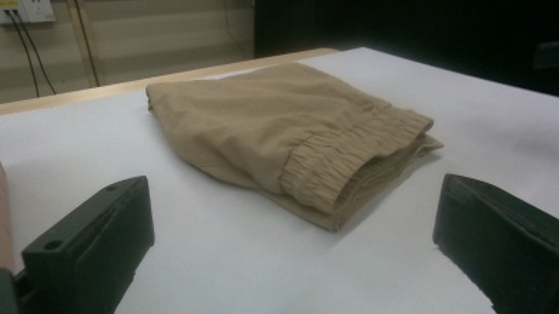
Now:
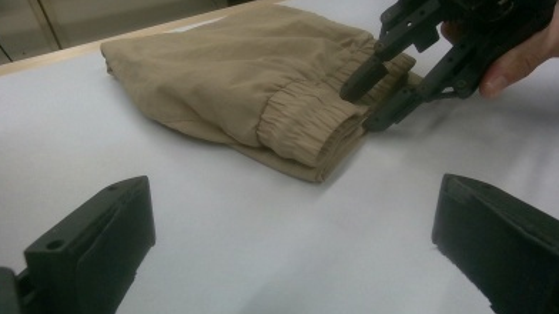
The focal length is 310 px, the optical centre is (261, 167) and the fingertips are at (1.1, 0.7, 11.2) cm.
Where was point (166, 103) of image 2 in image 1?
[201, 146]
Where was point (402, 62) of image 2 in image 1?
[419, 121]
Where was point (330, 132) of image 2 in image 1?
[345, 181]
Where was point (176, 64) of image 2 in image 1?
[212, 110]
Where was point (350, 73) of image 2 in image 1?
[372, 128]
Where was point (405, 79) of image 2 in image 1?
[422, 139]
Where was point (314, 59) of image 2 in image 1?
[340, 114]
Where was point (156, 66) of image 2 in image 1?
[194, 110]
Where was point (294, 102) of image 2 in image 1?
[313, 154]
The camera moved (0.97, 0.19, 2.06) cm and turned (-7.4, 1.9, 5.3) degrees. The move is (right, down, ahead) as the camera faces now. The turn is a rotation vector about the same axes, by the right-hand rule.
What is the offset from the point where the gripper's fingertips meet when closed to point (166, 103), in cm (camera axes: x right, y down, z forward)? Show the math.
Same point in image 1: (201, 146)
Lens distortion: small
With the camera's turn undone = (201, 146) rotated by (7.4, -1.9, -5.3) degrees = (186, 111)
Parallax in x = 186 - 166 = 20 px
Pixels from centre = 186 - 261 = -75 px
Depth = (focal length * move right - pixels from centre * move ahead) / parallax = (310 * 0.97 - (-75) * 2.06) / 20 = (300.7 - (-154.5)) / 20 = 455.2 / 20 = 22.8 cm
Right of the camera = (x - centre x) * depth / focal length = (166 - 261) * 22.8 / 310 = -7.0 cm
Down from the camera = (y - centre y) * depth / focal length = (103 - 167) * 22.8 / 310 = -4.7 cm
From the fingertips = (right, down, depth) - fingertips = (-7.0, -4.7, 22.8) - (1.1, 0.7, 11.2) = (-8.1, -5.4, 11.6) cm
Would closing now pinch that exact spot? no
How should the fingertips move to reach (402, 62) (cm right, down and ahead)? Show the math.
Same point in image 1: (419, 121)
Lens distortion: small
With the camera's turn undone = (419, 121) rotated by (7.4, -1.9, -5.3) degrees = (404, 66)
Parallax in y = 66 - 62 = 4 px, too small to triangulate
Estimated depth ≈ 26.1 cm
Right of the camera ≈ 12.1 cm
Down from the camera ≈ -9.0 cm
From the fingertips = (right, down, depth) - fingertips = (12.1, -9.0, 26.1) - (1.1, 0.7, 11.2) = (11.0, -9.7, 14.9) cm
Would closing now pinch that exact spot? no
